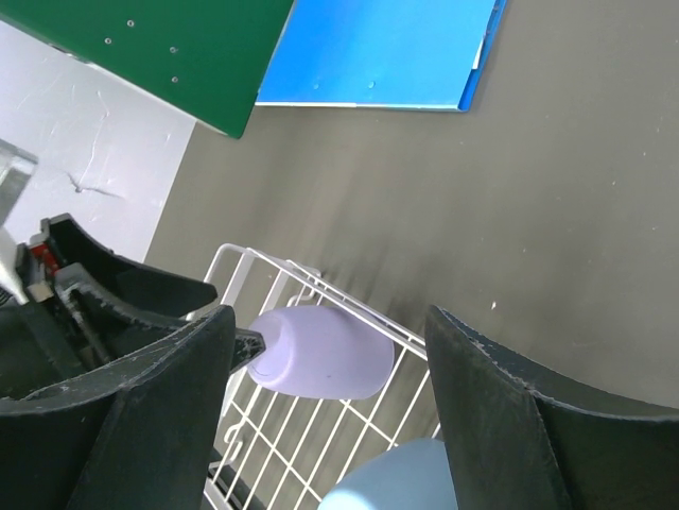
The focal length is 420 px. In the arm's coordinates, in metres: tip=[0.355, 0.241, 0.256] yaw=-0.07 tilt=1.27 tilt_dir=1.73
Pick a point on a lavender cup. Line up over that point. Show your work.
Lavender cup: at (318, 354)
Going straight down, the gripper lands at: (509, 360)
Offset right in the image ≈ -0.098 m
Offset up in the image ≈ 0.001 m
Image right, in the arm's axes = (cos(yaw), sin(yaw)) = (cos(-0.07), sin(-0.07)) = (0.998, -0.070)
Image up, in the arm's axes = (-sin(yaw), cos(yaw)) = (0.070, 0.998)
Move = offset right × image right + offset up × image up = -0.098 × (0.998, -0.070) + 0.001 × (0.070, 0.998) = (-0.098, 0.008) m
Target = tip + move = (0.355, 0.241) + (-0.098, 0.008) = (0.257, 0.249) m
Distance to move = √((-0.098)² + 0.008²) = 0.098 m
Lined up to begin with (within 0.02 m)? 0.098 ≥ 0.02, so no
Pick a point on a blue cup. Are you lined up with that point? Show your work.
Blue cup: at (402, 478)
Going straight down, the gripper lands at: (509, 360)
Offset right in the image ≈ -0.036 m
Offset up in the image ≈ -0.073 m
Image right, in the arm's axes = (cos(yaw), sin(yaw)) = (cos(-0.07), sin(-0.07)) = (0.998, -0.070)
Image up, in the arm's axes = (-sin(yaw), cos(yaw)) = (0.070, 0.998)
Move = offset right × image right + offset up × image up = -0.036 × (0.998, -0.070) + (-0.073) × (0.070, 0.998) = (-0.041, -0.070) m
Target = tip + move = (0.355, 0.241) + (-0.041, -0.070) = (0.314, 0.171) m
Distance to move = √((-0.041)² + (-0.070)²) = 0.081 m
Lined up (within 0.02 m)? 0.081 ≥ 0.02, so no
